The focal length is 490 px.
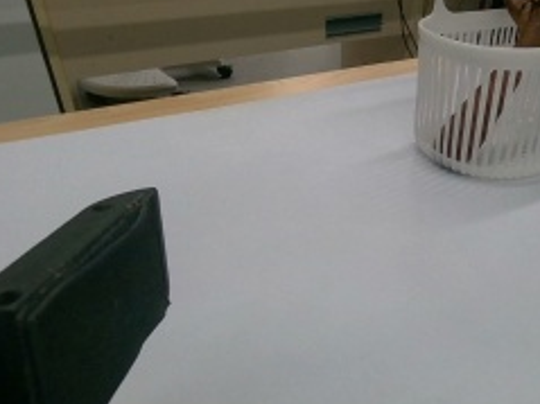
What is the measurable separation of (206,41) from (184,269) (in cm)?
130.7

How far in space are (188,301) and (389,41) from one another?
5.305ft

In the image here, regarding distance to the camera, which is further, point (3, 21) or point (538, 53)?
point (3, 21)

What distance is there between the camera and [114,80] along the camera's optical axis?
1.871m

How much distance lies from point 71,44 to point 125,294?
1425 millimetres

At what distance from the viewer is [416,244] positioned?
0.268 metres

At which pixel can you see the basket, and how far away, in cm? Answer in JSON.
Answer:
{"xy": [511, 107], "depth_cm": 28.0}

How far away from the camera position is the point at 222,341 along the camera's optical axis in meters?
0.225

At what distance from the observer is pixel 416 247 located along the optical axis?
0.876 feet

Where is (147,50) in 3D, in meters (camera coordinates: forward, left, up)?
(1.424, 0.338, 0.428)

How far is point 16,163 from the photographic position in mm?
376

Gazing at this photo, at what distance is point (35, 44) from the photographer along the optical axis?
4.228 feet

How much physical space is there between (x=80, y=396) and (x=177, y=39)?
146.4 centimetres

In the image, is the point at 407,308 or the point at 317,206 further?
the point at 317,206

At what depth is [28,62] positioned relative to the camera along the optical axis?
4.269 ft

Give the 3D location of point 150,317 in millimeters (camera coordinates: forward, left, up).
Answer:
(88, 20, -19)

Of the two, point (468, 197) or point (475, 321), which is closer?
point (475, 321)

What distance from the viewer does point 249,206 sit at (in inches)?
12.27
